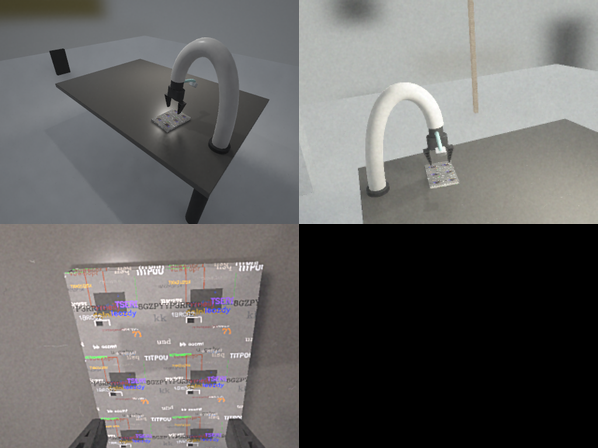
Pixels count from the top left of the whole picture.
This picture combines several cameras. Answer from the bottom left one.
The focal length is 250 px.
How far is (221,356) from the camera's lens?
0.174m

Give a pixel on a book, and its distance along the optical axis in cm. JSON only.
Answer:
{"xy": [167, 352], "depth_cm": 17.6}

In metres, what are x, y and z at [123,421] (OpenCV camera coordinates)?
(-0.022, 0.073, 0.210)

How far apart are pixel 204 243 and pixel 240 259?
0.025m

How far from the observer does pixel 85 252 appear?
160mm

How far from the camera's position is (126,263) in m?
0.161

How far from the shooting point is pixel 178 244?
15.3cm

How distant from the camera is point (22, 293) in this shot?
0.177 metres

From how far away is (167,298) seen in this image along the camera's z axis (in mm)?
158

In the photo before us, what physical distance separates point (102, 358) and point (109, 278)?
0.060 meters

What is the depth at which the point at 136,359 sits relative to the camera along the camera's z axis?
0.593 feet

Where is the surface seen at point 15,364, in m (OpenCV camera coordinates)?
(-0.106, 0.023, 0.204)

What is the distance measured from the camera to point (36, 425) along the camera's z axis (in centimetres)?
23.5

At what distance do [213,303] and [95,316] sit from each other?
0.255ft
